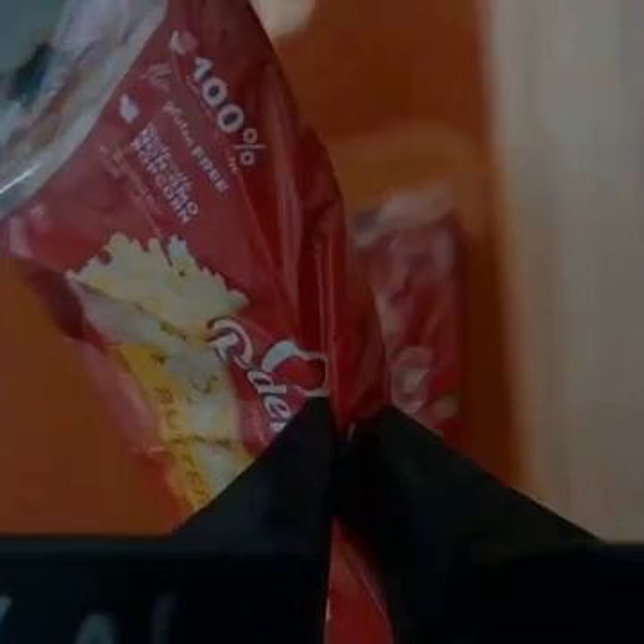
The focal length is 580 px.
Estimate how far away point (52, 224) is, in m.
0.121
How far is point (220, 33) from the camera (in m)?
0.105
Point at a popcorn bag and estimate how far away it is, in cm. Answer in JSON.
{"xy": [147, 181], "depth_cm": 11.3}
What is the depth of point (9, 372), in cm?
22.5
